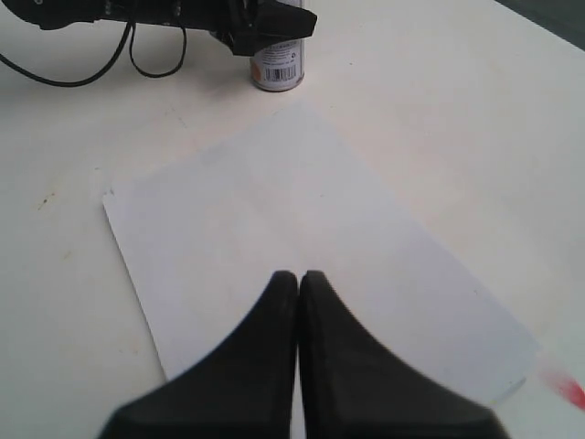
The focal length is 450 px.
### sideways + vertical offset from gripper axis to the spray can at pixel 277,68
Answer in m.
left by 0.012 m, up by 0.040 m

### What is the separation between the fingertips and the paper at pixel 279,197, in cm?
about 28.0 cm

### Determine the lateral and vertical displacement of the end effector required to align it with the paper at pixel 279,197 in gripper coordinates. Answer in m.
left by 0.009 m, down by 0.061 m

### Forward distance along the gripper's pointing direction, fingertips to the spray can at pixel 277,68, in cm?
about 37.6 cm

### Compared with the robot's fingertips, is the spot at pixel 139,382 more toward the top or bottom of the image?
bottom

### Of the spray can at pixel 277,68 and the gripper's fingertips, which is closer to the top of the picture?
the spray can at pixel 277,68

